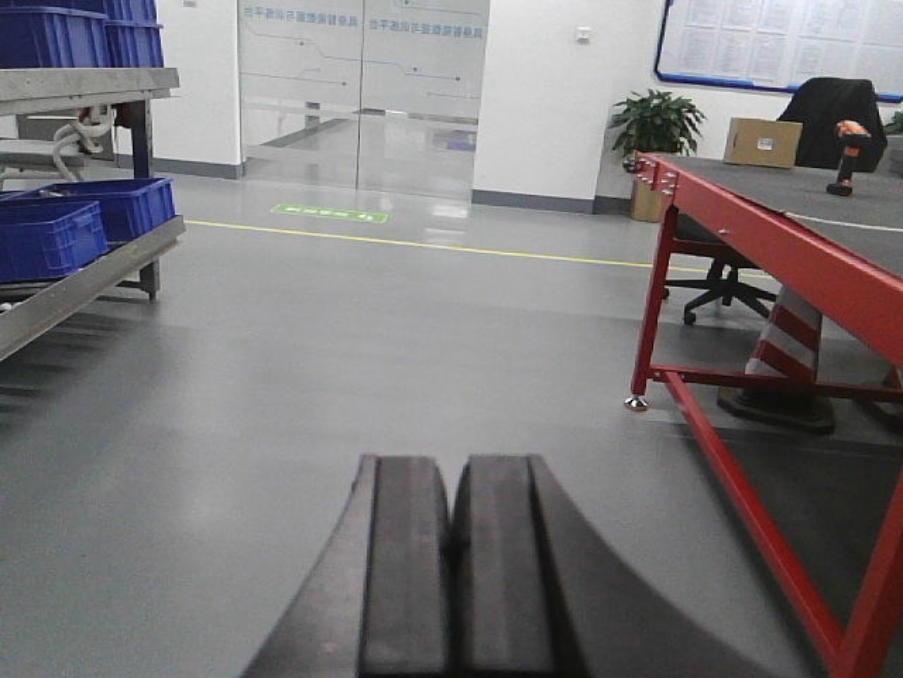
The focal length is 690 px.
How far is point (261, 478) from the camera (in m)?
1.748
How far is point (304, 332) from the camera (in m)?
2.660
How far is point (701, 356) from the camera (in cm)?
278.6
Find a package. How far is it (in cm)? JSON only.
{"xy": [756, 141], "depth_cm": 237.7}
